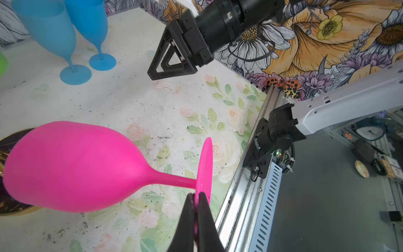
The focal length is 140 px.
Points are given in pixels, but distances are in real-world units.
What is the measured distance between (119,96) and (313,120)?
0.491 meters

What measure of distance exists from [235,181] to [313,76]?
19.43 inches

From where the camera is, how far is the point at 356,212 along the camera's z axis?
43.6 cm

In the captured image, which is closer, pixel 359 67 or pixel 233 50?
pixel 359 67

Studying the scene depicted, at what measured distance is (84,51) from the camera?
463 millimetres

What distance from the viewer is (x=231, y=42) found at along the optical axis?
0.211 m

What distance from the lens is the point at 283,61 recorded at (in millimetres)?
565

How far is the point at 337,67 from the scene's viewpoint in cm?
49.0

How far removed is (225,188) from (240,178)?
0.183 feet

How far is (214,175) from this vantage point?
375 mm

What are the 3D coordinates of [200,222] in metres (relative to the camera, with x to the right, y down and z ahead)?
(0.002, 0.045, 0.068)

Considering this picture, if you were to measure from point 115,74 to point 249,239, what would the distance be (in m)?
0.561

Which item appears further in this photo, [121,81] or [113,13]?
[113,13]

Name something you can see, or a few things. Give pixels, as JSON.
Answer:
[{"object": "pink wine glass", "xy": [71, 166]}]

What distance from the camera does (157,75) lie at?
0.226 metres

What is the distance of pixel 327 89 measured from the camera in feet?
1.782

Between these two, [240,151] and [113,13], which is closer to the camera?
[240,151]

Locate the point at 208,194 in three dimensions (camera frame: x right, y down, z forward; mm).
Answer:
(10, 58, 120)
